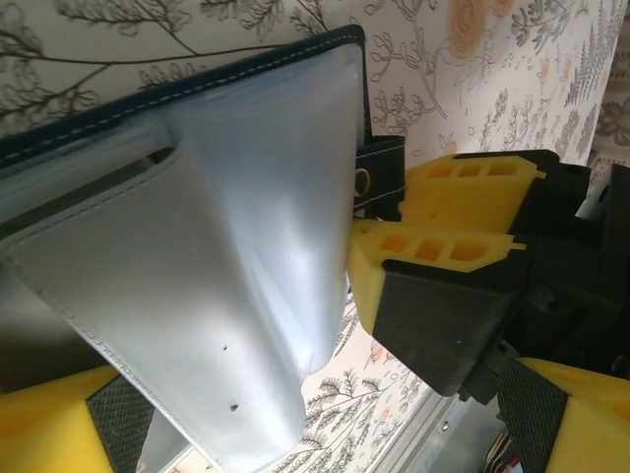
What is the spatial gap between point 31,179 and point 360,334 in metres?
0.16

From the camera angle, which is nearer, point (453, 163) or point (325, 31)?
point (325, 31)

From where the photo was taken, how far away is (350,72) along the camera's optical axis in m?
0.12

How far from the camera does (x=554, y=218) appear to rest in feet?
0.44

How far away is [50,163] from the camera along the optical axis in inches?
2.92

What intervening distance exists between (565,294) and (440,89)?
12.3 cm

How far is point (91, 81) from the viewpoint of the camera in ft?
0.27

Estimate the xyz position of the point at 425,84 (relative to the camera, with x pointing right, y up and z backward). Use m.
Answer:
(0.048, 0.069, -0.172)

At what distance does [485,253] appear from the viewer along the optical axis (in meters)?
0.11

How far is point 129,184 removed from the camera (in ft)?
0.26

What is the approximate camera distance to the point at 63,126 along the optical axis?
0.08 metres

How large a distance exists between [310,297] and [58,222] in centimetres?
8.0

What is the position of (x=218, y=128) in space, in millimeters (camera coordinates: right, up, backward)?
(-24, 26, -92)

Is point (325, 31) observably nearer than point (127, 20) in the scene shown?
No

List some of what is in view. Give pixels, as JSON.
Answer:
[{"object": "clear sleeve", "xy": [227, 276]}]

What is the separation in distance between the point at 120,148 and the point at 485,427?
574mm

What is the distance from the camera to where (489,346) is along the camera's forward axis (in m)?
0.11
